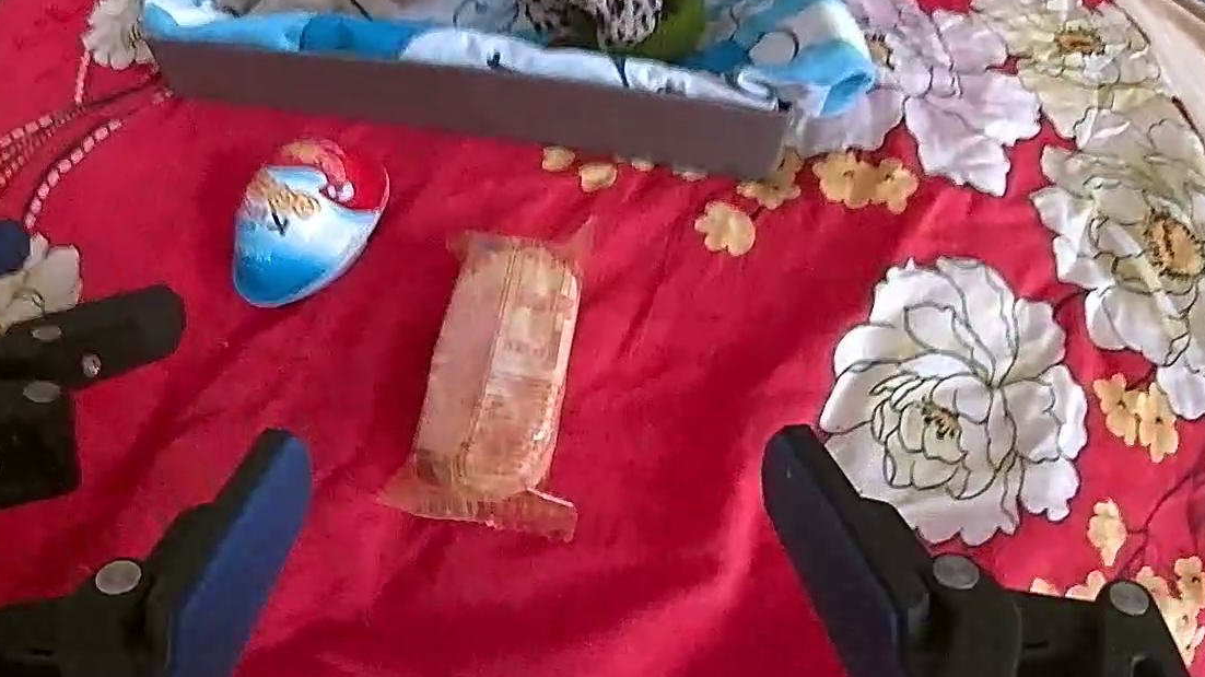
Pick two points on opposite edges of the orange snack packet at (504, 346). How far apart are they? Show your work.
Actual size ≈ 8.6 cm
Endpoints: (475, 520), (523, 240)
Size in pixels = √((523 - 475)² + (520 - 240)²) = 284 px
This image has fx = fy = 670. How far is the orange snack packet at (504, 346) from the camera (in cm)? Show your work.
Depth = focal length · actual size / size in pixels = 670 · 8.6 / 284 = 20.3 cm
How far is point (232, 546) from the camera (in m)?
0.08
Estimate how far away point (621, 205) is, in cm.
24.8
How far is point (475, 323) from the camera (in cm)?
19.6
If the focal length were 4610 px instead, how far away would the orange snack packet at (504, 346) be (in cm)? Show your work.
Depth = focal length · actual size / size in pixels = 4610 · 8.6 / 284 = 139.6 cm
